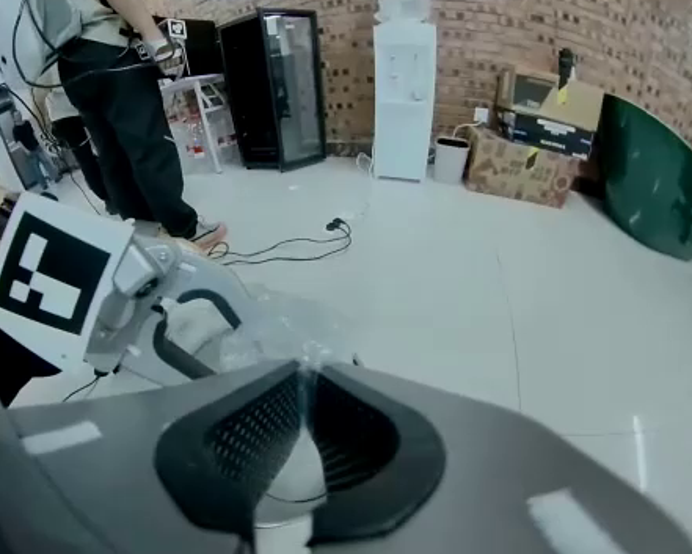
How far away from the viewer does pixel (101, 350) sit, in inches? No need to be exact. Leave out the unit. 4
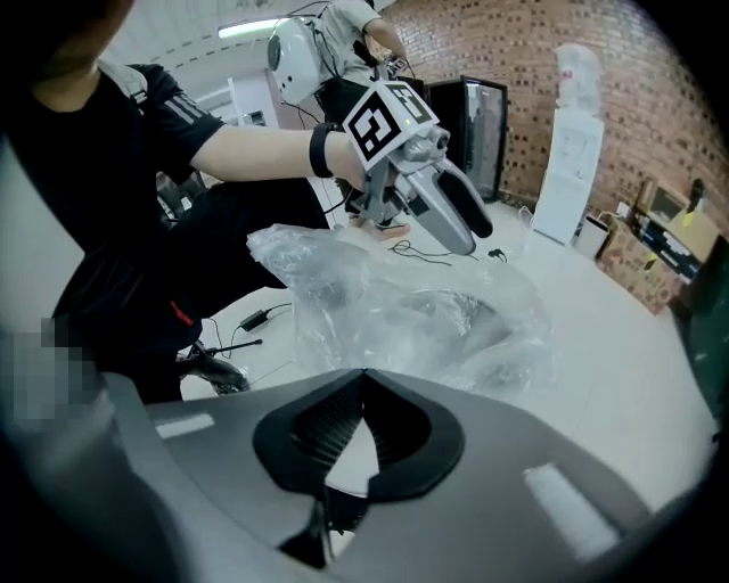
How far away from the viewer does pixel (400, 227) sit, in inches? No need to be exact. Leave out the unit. 41
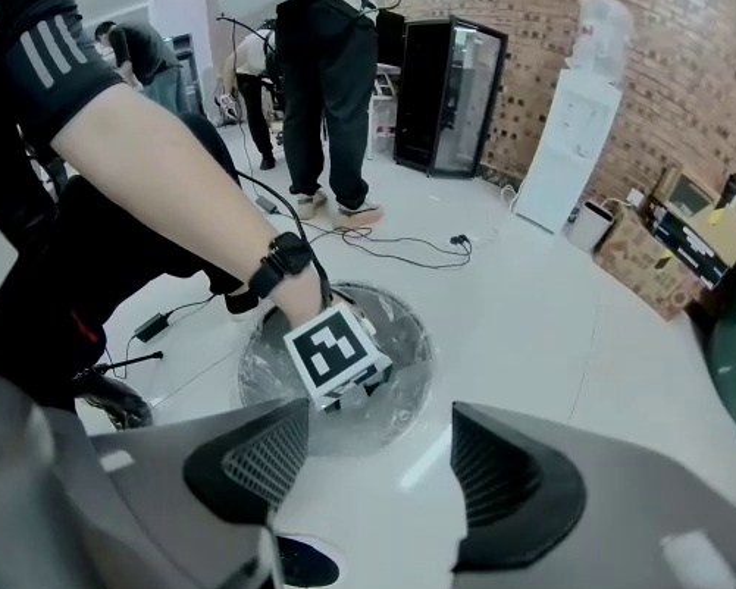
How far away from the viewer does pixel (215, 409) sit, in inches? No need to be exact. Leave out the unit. 19
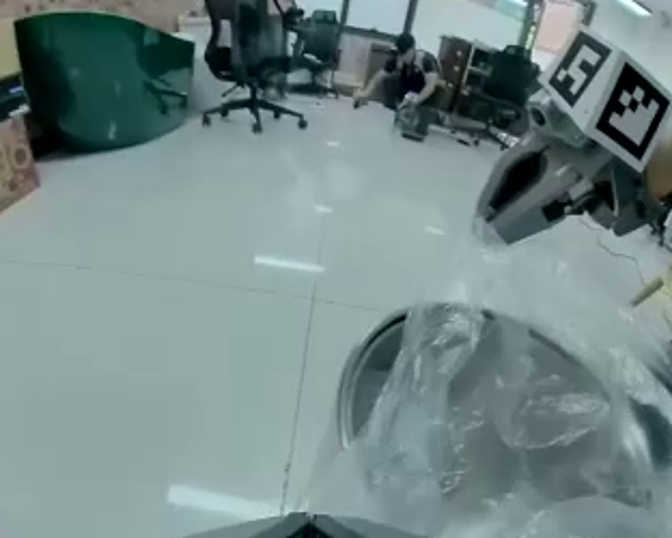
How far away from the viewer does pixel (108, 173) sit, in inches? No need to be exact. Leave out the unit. 48
